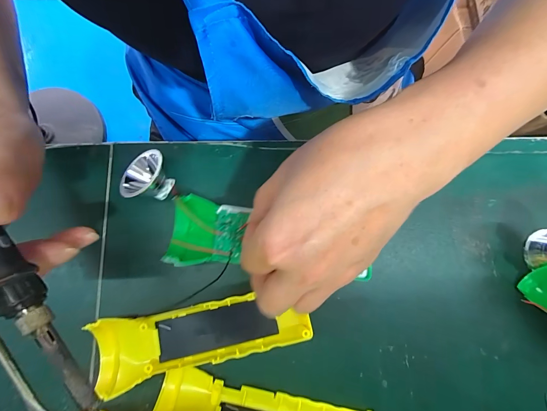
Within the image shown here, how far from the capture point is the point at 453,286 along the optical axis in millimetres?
250

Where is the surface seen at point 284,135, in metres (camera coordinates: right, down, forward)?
(0.012, -0.076, 0.319)

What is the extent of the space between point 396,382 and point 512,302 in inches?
4.71

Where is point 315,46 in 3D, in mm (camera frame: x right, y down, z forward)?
(25, -96, 176)

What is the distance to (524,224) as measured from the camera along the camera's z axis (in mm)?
265

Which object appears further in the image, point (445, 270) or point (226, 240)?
point (445, 270)

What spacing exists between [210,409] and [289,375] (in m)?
0.06

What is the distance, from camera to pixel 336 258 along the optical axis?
150 mm

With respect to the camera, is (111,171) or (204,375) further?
(111,171)

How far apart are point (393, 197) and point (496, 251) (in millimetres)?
187

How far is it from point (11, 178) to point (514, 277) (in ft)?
1.18

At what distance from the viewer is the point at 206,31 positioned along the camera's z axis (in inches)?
5.94

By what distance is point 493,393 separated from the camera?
0.768 feet

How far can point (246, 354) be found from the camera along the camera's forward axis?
0.709ft

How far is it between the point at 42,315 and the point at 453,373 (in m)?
0.28

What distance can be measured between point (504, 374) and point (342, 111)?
276mm

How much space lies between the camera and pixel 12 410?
0.712 ft

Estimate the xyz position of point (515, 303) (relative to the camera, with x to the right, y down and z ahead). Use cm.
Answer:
(20.2, 8.1, 24.9)

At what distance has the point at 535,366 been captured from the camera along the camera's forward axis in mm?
237

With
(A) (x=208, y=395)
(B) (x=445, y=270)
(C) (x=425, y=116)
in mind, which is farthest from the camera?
(B) (x=445, y=270)

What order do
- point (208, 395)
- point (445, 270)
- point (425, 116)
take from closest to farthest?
point (425, 116) < point (208, 395) < point (445, 270)

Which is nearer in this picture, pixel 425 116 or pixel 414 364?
pixel 425 116

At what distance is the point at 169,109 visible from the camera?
0.32 m
